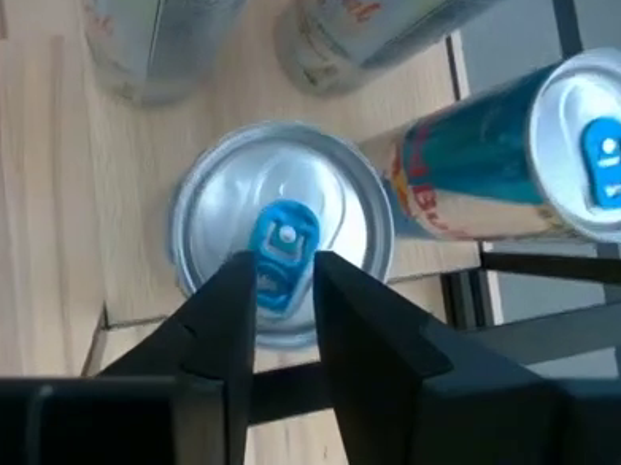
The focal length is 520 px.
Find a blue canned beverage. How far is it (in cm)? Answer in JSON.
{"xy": [550, 161], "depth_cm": 13.1}
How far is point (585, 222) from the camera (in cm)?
13.3
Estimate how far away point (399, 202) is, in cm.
20.0
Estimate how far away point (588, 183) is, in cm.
13.3
